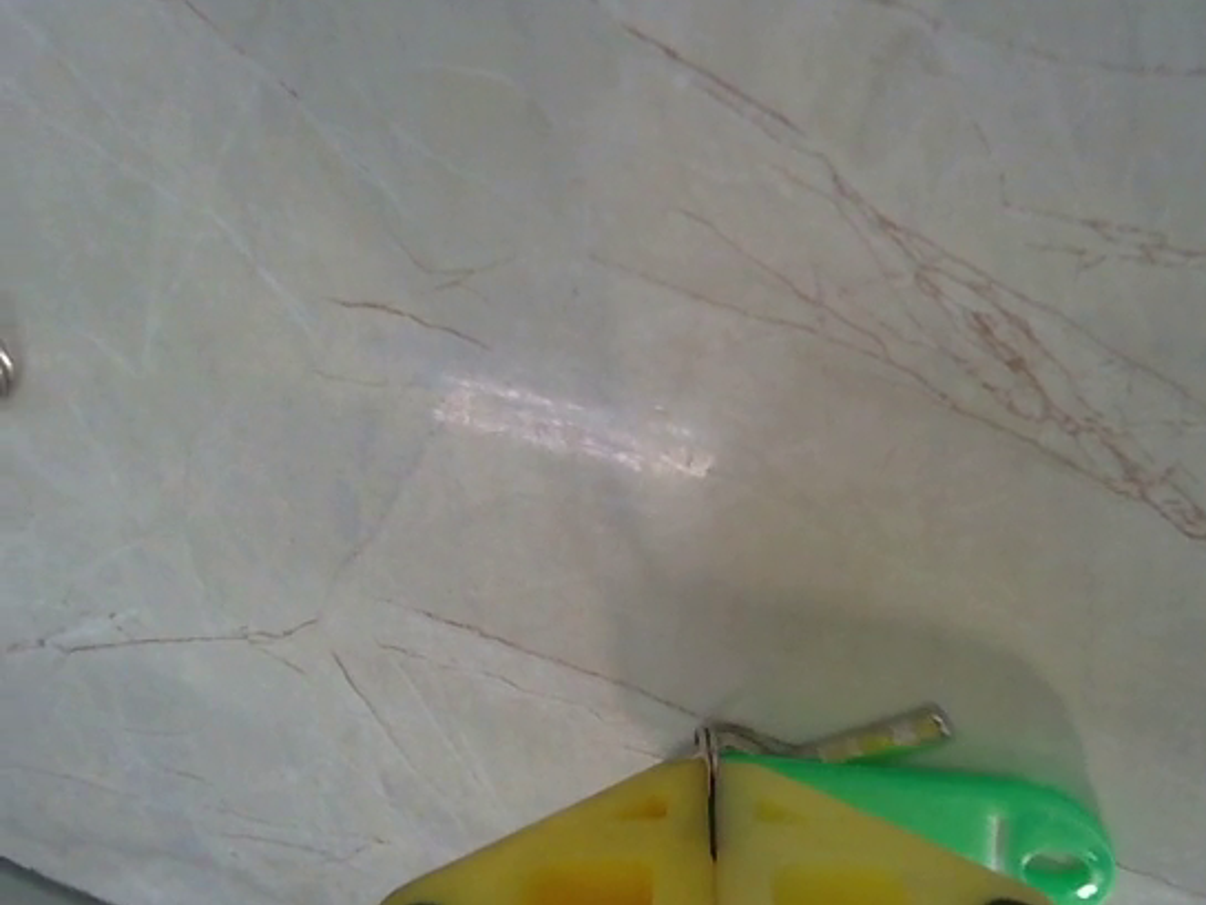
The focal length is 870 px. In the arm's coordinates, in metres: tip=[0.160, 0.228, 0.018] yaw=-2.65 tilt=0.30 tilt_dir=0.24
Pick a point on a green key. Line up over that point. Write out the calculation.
Green key: at (974, 817)
Spot straight below the gripper: (737, 748)
Gap right in the picture ≈ 0.027 m
Gap up in the picture ≈ 0.000 m
Picture right, in the arm's axes = (cos(yaw), sin(yaw)) = (cos(-2.65), sin(-2.65)) = (-0.882, -0.472)
Picture up, in the arm's axes = (-sin(yaw), cos(yaw)) = (0.472, -0.882)
Move = gap right × picture right + gap up × picture up = 0.027 × (-0.882, -0.472) + 0.000 × (0.472, -0.882) = (-0.024, -0.013) m
New position = tip + move = (0.160, 0.228) + (-0.024, -0.013) = (0.136, 0.215) m
Length of the move = √((-0.024)² + (-0.013)²) = 0.027 m
Lined up before moving (within 0.02 m)? 0.027 ≥ 0.02, so no
